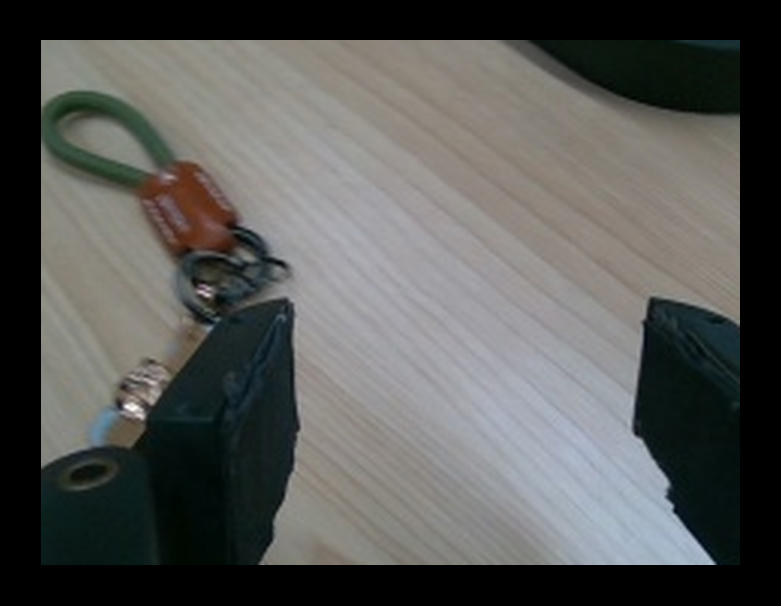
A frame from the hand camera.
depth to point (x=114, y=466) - 7 centimetres.
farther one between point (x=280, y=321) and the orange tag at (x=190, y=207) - The orange tag at (x=190, y=207).
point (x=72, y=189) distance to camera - 25 centimetres.
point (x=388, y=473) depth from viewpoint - 18 centimetres.
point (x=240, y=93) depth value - 26 centimetres.
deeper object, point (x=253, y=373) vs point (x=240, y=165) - Point (x=240, y=165).
